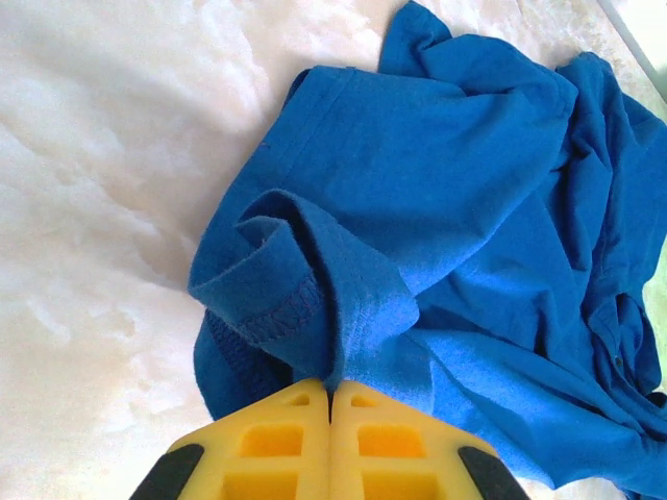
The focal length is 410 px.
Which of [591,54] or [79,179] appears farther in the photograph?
[591,54]

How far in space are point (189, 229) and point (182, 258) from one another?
1.3 cm

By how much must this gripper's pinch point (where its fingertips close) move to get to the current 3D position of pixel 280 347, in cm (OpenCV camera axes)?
(-1.2, -1.2, 0.3)

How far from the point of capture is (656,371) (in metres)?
0.38

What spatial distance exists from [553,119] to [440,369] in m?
0.20

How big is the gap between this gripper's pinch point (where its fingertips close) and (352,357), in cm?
1.2

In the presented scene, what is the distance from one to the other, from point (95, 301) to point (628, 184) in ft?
1.32

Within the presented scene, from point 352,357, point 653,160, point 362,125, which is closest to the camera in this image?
point 352,357

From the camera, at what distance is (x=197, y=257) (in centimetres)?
16.1

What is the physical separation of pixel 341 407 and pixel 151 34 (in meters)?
0.17

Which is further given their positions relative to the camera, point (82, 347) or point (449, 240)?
point (449, 240)

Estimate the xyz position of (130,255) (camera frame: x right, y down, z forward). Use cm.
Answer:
(-7.6, 0.1, 15.8)

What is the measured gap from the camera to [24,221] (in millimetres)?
139

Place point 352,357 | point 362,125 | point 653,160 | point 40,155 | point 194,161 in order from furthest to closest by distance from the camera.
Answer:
1. point 653,160
2. point 362,125
3. point 194,161
4. point 40,155
5. point 352,357

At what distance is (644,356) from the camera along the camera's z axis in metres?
0.41

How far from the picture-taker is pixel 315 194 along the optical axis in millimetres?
195

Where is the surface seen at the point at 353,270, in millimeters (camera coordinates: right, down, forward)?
(7, 4, 109)

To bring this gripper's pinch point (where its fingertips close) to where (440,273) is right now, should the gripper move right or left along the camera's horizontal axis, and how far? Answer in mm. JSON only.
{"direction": "right", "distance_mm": 57}

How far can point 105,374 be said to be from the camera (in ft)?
0.49

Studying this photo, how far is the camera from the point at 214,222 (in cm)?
16.9

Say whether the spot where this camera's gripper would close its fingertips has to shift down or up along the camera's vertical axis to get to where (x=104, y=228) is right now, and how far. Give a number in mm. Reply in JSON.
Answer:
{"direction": "up", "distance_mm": 44}

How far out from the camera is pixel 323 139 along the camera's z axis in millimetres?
201

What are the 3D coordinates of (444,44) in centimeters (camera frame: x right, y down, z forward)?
(7.5, -13.3, 25.8)

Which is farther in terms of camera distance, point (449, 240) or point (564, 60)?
point (564, 60)

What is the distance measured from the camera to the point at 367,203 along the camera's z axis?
207mm

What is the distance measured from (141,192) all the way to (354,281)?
0.340 ft

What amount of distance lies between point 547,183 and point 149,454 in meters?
0.33
